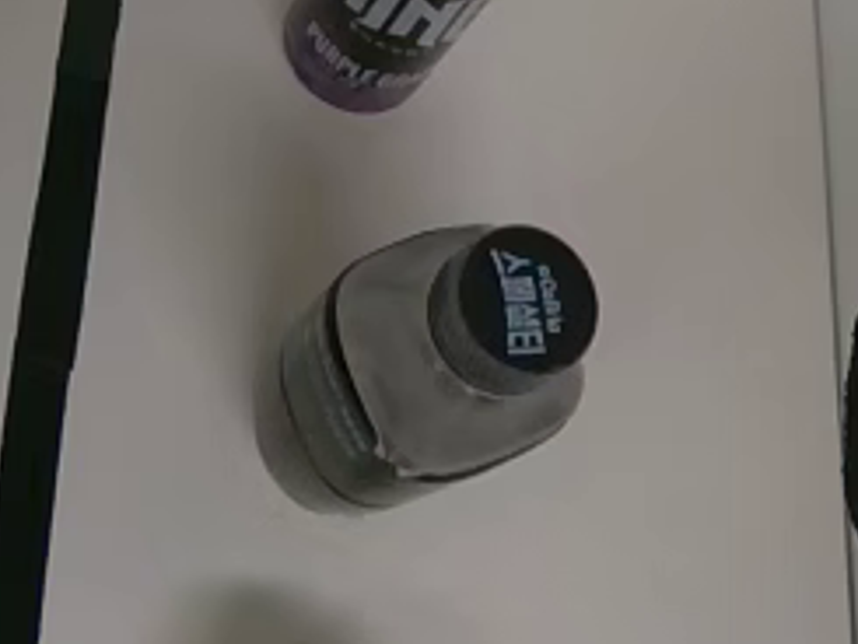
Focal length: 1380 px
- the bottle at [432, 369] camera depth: 35 centimetres
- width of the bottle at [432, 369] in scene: 6 centimetres
